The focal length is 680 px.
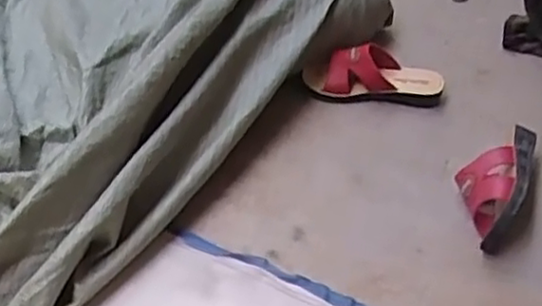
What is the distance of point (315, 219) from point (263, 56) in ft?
0.915

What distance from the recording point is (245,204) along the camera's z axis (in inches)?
40.44

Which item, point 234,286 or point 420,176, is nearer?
point 234,286

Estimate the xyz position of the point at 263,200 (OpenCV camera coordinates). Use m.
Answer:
(-0.012, 0.072, 1.032)

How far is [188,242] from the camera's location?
0.986 meters

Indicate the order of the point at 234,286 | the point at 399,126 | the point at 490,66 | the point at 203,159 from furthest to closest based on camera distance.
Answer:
the point at 490,66, the point at 399,126, the point at 203,159, the point at 234,286

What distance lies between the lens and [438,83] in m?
1.193

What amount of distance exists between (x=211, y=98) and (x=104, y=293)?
0.330 metres

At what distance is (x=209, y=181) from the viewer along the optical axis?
1.055 meters

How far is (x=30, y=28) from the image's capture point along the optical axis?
3.556 feet

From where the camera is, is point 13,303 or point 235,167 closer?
point 13,303

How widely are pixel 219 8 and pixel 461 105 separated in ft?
1.467

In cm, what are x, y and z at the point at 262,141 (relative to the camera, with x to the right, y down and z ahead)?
(-1.4, -1.9, 110.8)

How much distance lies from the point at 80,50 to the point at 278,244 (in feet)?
1.396

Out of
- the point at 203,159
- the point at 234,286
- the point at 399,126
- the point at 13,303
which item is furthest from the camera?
the point at 399,126

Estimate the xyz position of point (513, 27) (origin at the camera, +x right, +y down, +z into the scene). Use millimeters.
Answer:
(462, -241, 1333)

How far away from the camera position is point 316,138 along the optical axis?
1135 millimetres

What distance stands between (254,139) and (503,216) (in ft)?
1.277

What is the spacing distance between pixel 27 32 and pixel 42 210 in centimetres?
35.6

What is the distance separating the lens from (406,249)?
39.24 inches

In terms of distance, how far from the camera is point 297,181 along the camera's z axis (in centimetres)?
105.4

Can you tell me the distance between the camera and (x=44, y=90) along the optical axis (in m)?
1.021

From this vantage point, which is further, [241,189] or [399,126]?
[399,126]
